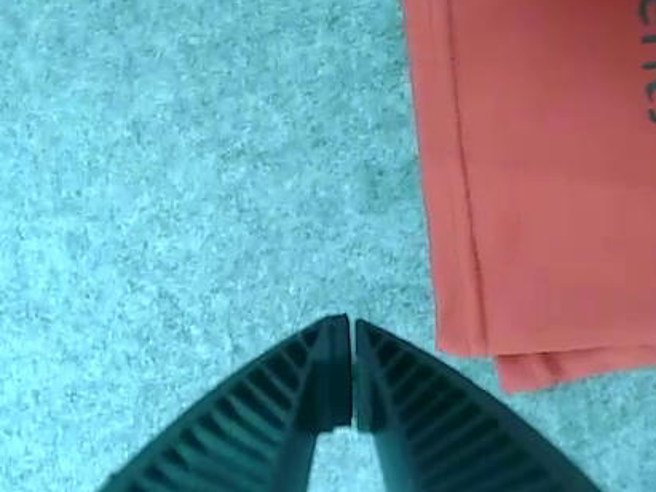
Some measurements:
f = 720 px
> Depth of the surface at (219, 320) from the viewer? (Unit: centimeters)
Around 29.7 cm.
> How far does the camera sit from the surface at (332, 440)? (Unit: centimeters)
Around 28.7 cm.
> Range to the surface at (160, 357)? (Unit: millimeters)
Around 308 mm.
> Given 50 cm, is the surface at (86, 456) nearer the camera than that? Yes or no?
Yes.
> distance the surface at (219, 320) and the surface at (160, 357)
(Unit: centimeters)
Around 3.2 cm.
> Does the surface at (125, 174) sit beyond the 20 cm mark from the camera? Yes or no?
Yes.
